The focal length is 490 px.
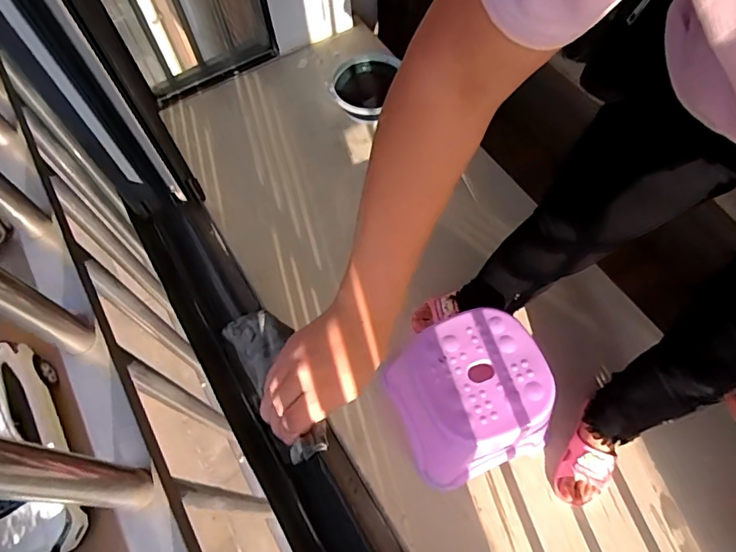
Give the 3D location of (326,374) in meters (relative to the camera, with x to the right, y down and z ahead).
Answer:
(-0.033, 0.078, 0.391)

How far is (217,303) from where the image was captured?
0.528m

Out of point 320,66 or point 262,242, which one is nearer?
point 262,242

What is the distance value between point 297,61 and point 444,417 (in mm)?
1221

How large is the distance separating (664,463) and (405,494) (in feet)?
1.755

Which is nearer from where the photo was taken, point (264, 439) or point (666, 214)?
point (264, 439)

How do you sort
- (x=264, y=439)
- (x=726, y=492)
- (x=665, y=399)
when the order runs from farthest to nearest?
(x=726, y=492)
(x=665, y=399)
(x=264, y=439)

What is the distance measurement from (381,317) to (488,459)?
633 millimetres

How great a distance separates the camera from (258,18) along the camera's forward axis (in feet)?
5.236

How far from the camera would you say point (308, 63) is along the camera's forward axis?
5.047 ft

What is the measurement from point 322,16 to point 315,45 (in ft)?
0.281

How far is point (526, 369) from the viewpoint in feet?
2.786

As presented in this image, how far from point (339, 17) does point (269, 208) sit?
71.6 cm

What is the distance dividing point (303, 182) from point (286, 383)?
3.415 feet

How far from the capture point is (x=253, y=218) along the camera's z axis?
1.309m

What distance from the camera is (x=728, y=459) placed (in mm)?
1002

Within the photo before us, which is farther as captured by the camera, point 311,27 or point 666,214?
point 311,27

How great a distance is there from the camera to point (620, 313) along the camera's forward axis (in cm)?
113.3

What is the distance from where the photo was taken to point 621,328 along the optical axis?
3.702 ft

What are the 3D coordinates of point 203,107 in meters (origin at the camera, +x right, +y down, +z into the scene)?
(-0.494, -0.506, 1.474)

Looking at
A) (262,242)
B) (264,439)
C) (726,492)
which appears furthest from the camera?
(262,242)

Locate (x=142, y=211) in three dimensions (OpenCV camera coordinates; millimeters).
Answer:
(-245, -70, 534)

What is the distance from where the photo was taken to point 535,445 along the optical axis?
3.288 feet
